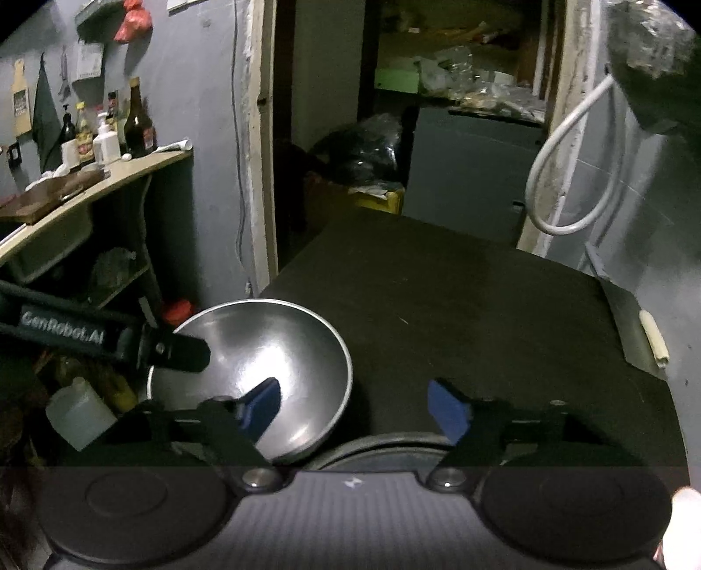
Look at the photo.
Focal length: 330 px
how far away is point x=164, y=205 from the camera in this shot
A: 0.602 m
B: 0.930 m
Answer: B
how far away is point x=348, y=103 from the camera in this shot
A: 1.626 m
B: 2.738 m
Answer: A
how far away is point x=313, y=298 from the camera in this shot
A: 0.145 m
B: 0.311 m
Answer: B
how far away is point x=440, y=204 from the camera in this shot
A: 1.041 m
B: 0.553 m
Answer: A
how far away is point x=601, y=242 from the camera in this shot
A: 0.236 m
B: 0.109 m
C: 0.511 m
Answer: C
